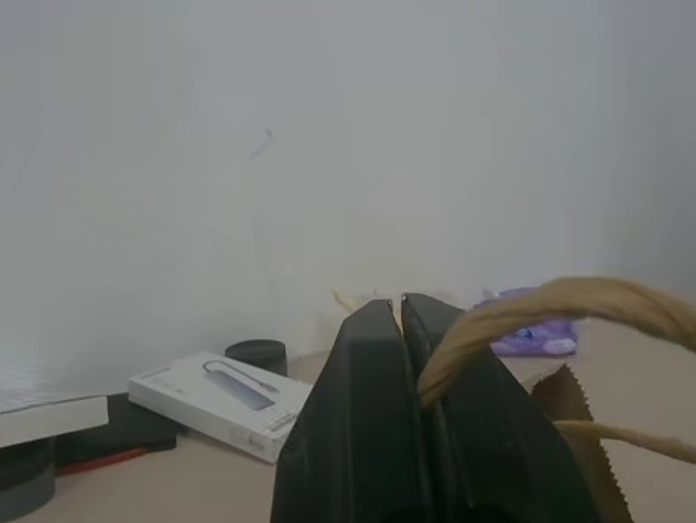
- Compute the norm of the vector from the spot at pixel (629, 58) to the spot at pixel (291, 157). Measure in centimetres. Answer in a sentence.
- The direct distance between the spot at pixel (629, 58) and the spot at pixel (291, 157) works out to 56.9 cm.
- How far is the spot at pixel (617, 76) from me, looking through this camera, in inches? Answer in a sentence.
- The estimated depth of the spot at pixel (617, 76) from the camera is 35.3 in.
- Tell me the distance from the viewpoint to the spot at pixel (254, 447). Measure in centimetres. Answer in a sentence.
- The spot at pixel (254, 447) sits 46.6 cm from the camera.
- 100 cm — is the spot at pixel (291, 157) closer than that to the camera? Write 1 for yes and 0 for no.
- 1
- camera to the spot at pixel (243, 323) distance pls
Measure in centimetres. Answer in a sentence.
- Looking through the camera, the spot at pixel (243, 323) is about 66.7 cm away.
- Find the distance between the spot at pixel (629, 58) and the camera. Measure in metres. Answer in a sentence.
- The range from the camera to the spot at pixel (629, 58) is 0.903 m.
